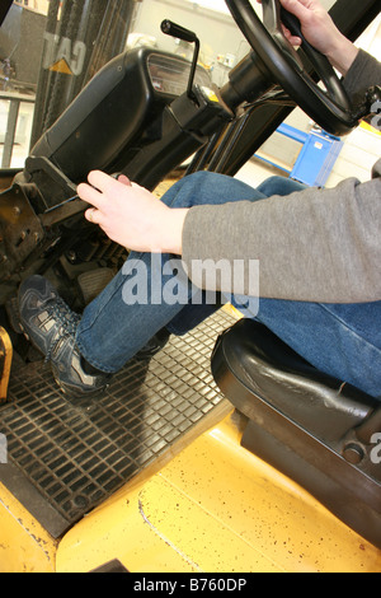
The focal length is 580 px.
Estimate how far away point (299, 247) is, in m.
0.775
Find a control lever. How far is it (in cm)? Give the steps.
Location: (186, 38)
Edge pixels: (175, 23), (197, 103)
Size in the image = √((197 − 175)² + (103 − 23)²) = 83 px
Actual size ≈ 14.0 cm
Distance from the camera = focal length × actual size / size in the image = 580 × 14.0 / 83 = 97.8 cm
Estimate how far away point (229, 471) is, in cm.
94.5
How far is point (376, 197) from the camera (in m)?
0.733
